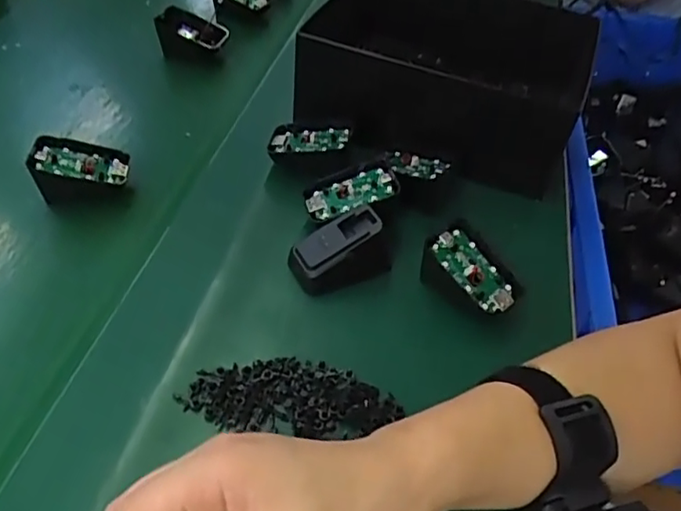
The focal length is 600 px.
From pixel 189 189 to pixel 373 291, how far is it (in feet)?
0.560

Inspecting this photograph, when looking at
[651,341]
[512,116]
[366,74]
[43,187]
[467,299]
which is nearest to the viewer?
[651,341]

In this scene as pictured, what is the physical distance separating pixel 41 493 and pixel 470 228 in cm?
30.0

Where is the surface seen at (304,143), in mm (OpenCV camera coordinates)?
(-29, -91, 482)

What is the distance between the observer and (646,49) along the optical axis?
72.6 centimetres

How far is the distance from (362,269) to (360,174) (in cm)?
8.0

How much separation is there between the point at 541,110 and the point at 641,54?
0.767ft

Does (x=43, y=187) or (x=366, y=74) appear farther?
(x=366, y=74)

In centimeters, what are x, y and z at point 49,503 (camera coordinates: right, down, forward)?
(-14.7, 12.6, 30.3)

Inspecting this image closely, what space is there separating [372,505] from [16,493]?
0.655 ft

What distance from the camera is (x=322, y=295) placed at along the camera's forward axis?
0.410 meters

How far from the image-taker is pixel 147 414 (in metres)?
0.337

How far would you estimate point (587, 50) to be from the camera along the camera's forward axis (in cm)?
51.5

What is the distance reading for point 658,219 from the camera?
641 mm

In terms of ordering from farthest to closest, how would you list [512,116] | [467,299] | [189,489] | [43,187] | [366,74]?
[512,116], [366,74], [43,187], [467,299], [189,489]

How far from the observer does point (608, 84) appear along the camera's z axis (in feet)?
2.505

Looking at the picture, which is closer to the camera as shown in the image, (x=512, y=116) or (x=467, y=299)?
(x=467, y=299)

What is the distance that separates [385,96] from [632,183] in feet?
1.063

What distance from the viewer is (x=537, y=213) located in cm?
48.0

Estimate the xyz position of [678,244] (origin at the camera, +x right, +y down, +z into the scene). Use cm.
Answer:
(34.5, -1.2, 61.0)

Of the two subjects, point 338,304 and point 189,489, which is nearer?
point 189,489

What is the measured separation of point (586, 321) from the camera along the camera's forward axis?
48.8cm

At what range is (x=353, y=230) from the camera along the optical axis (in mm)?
409
